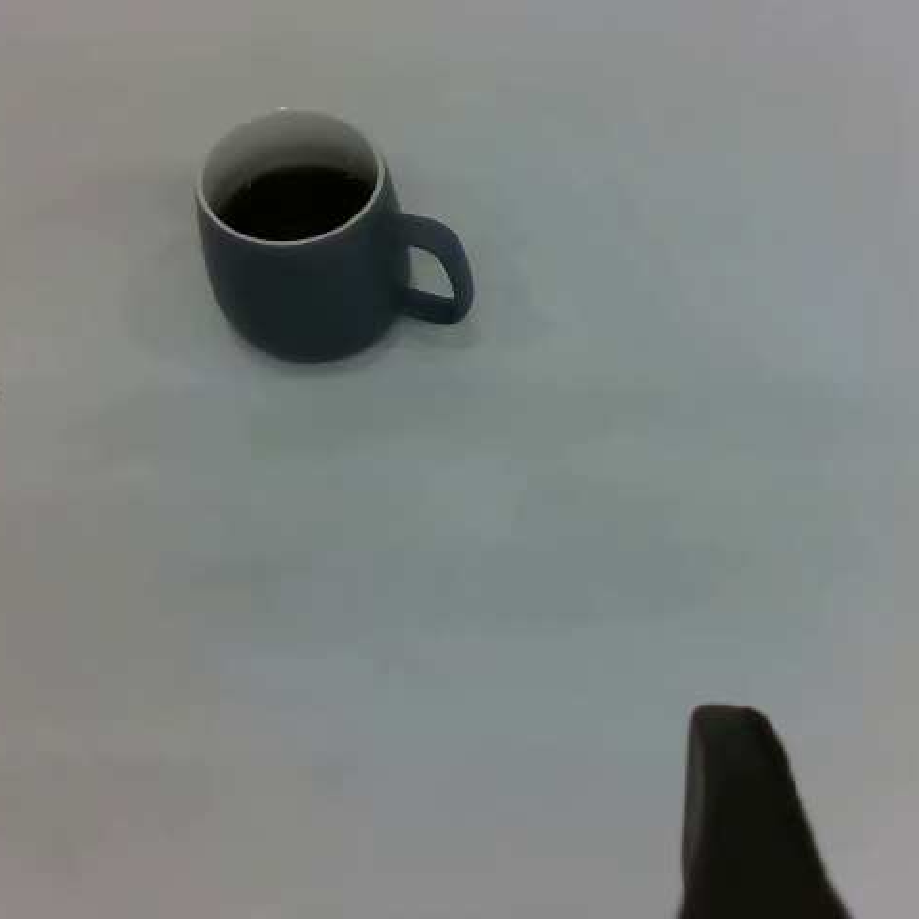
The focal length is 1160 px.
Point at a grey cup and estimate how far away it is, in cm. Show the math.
Pixel: (293, 288)
Edges: (287, 110), (363, 348)
Size in the image = sqrt((363 - 287)**2 + (348 - 110)**2) = 250 px
Actual size ~ 11.5 cm
Depth = focal length * actual size / size in the image = 1160 * 11.5 / 250 = 53.4 cm
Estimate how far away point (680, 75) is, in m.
0.645
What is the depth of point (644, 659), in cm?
49.0
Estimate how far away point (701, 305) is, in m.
0.574
